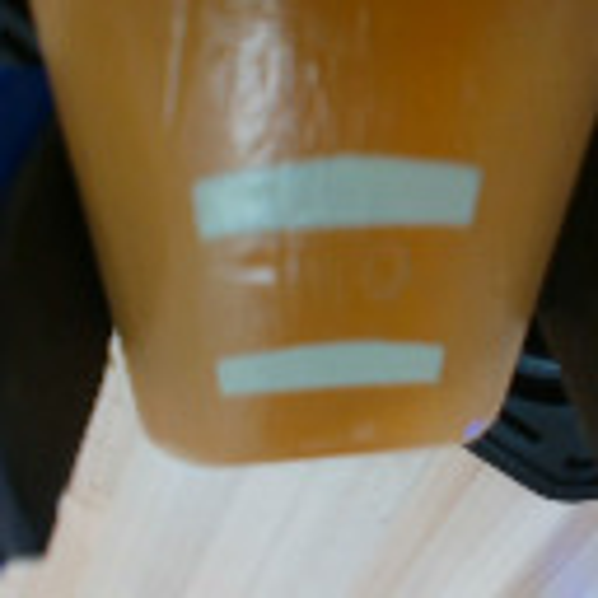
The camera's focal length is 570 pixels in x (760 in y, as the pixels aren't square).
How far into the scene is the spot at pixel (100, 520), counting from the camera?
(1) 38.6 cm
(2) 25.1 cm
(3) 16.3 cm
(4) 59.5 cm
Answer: (1)
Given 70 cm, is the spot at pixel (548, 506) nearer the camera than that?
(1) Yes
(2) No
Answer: (1)
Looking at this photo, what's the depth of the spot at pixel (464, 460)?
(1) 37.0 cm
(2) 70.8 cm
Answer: (1)
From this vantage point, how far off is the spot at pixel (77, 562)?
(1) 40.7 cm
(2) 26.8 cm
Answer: (1)
